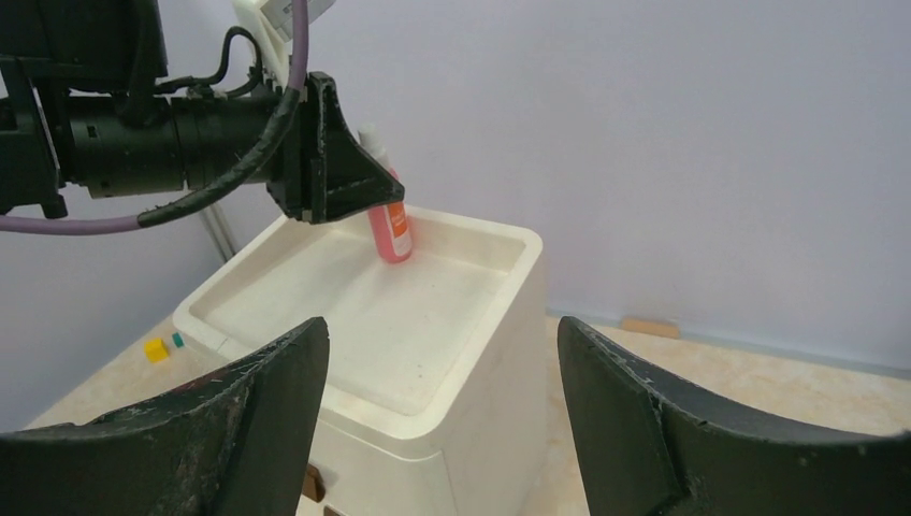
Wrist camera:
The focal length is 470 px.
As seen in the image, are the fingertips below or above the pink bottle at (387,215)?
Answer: below
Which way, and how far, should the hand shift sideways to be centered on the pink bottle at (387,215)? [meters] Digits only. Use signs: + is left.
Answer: 0.053
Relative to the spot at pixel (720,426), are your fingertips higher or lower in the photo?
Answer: higher
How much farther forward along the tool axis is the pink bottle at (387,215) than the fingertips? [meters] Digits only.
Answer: 0.201
